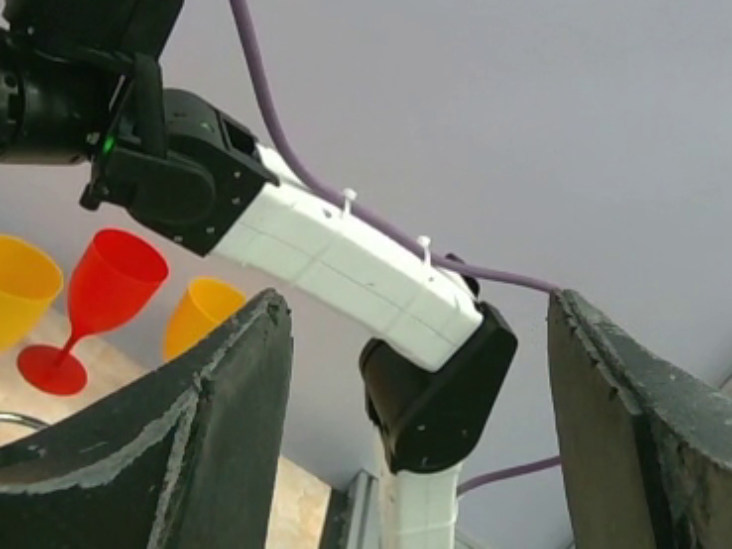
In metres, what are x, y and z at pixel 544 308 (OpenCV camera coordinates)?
(0.220, 0.041, 0.948)

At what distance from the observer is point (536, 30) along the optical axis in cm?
82.2

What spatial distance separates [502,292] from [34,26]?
694 millimetres

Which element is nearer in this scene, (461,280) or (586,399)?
(586,399)

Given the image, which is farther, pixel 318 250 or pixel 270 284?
pixel 270 284

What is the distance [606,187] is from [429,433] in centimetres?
47.5

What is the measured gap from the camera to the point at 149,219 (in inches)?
15.19

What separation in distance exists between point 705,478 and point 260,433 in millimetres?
73

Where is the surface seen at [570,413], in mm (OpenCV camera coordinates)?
(33, 22, 124)

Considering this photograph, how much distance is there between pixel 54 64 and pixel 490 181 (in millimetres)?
602

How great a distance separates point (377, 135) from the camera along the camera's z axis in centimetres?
88.3

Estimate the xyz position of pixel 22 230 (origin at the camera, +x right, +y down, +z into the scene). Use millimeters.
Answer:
(-422, -55, 978)

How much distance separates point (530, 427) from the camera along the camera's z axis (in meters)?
1.009

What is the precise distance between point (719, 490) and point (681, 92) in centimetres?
86.4

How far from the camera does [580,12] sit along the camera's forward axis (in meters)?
0.811

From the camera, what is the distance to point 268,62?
865 mm

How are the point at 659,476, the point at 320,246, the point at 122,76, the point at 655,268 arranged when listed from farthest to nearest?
the point at 655,268 → the point at 320,246 → the point at 122,76 → the point at 659,476

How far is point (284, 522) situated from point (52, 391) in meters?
0.287

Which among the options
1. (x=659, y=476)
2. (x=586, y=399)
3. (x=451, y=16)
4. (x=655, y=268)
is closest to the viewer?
(x=659, y=476)

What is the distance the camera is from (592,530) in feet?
0.361

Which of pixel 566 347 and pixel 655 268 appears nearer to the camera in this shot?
pixel 566 347

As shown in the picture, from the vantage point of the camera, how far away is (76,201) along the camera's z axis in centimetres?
95.8

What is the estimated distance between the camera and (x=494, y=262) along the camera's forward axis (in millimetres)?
926
